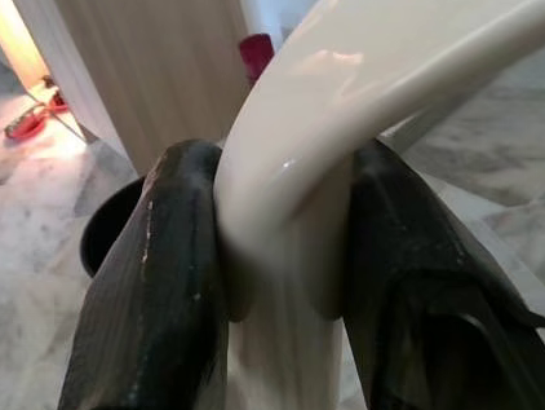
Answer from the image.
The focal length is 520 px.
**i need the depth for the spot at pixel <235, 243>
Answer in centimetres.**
Depth: 6.9 cm.

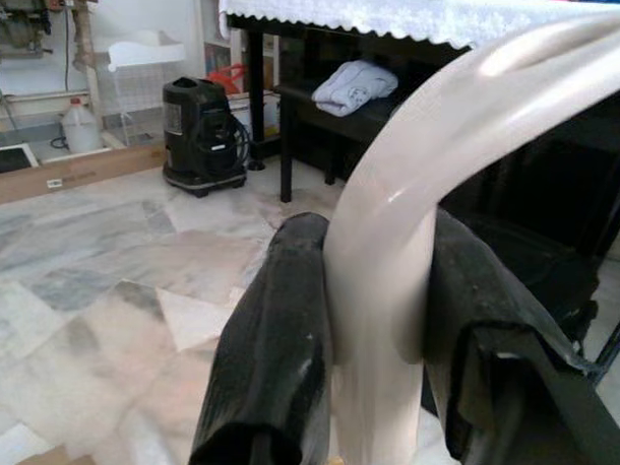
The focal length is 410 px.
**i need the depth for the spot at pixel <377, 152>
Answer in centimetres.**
Depth: 7.2 cm.

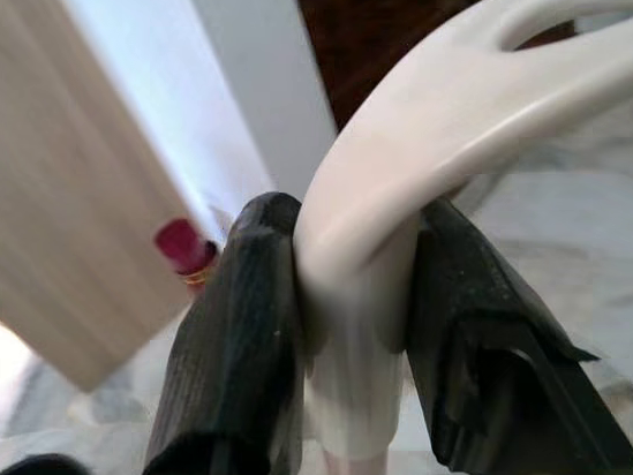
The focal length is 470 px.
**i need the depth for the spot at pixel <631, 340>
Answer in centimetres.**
Depth: 84.8 cm.

